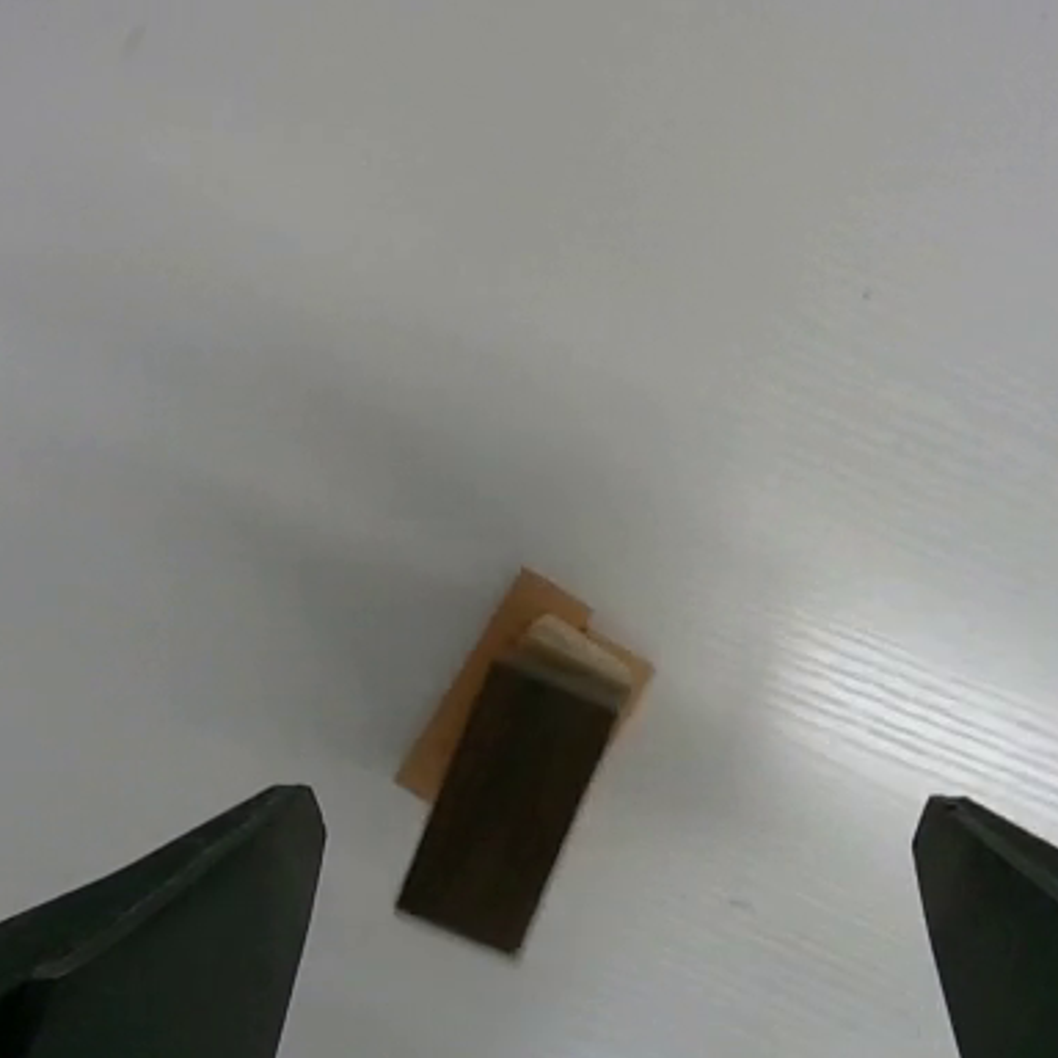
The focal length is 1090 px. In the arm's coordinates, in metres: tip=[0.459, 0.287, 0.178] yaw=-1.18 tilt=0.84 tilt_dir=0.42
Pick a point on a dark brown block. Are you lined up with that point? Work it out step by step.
Dark brown block: pixel (538, 731)
Going straight down, the gripper lands at: (635, 723)
Error right in the image ~ -0.018 m
Error up in the image ~ 0.005 m
Image right, in the arm's axes = (cos(yaw), sin(yaw)) = (cos(-1.18), sin(-1.18)) = (0.381, -0.925)
Image up, in the arm's axes = (-sin(yaw), cos(yaw)) = (0.925, 0.381)
Move = error right * image right + error up * image up = -0.018 * (0.381, -0.925) + 0.005 * (0.925, 0.381) = (-0.002, 0.019) m
Target = tip + move = (0.459, 0.287) + (-0.002, 0.019) = (0.457, 0.306) m
Distance to move = sqrt((-0.002)**2 + 0.019**2) = 0.019 m
Lined up (within 0.02 m)? 0.019 < 0.02, so yes
